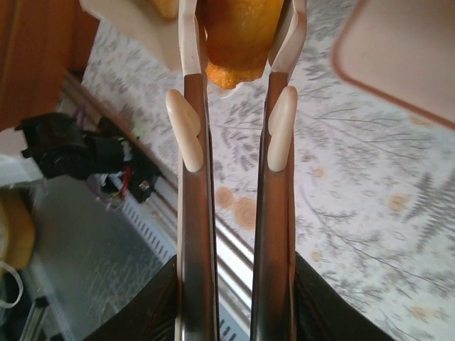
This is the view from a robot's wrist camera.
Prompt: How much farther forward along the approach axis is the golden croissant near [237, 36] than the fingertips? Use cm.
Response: 6.1 cm

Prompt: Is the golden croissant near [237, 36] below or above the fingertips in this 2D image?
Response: above

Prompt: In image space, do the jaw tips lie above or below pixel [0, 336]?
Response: above

